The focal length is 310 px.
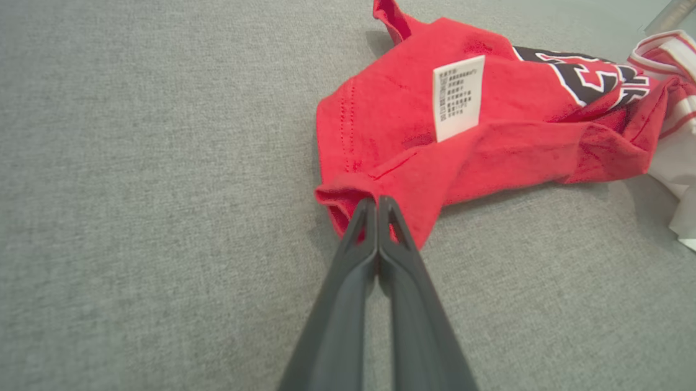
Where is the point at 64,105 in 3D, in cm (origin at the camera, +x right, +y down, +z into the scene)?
(-13.4, -4.3, 14.2)

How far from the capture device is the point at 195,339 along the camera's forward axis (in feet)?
0.351

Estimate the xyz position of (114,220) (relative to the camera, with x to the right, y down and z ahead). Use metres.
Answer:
(-0.091, 0.010, 0.121)

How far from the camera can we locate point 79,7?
184 millimetres

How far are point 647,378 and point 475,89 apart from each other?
6.68 inches

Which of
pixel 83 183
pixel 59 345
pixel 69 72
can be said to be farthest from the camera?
pixel 69 72

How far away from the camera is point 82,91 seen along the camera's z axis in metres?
0.149

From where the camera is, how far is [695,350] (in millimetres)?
154

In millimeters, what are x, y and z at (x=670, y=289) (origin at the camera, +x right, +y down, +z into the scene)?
(195, 58, 166)

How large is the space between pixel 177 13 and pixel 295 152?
138mm

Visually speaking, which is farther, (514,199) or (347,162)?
(514,199)

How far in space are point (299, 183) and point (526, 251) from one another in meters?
0.121

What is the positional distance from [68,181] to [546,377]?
0.218 metres

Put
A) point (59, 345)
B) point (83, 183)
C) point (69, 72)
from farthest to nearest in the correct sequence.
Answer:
point (69, 72)
point (83, 183)
point (59, 345)

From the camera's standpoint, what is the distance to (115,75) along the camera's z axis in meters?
0.157

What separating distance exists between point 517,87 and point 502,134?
0.147 ft

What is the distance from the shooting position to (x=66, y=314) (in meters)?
0.103

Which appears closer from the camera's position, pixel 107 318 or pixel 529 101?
pixel 107 318

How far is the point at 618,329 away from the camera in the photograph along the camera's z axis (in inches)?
5.72

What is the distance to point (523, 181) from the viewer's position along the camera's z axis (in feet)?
0.512

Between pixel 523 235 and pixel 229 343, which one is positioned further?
pixel 523 235

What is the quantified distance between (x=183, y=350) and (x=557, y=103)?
8.63 inches

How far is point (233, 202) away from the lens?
13.3cm
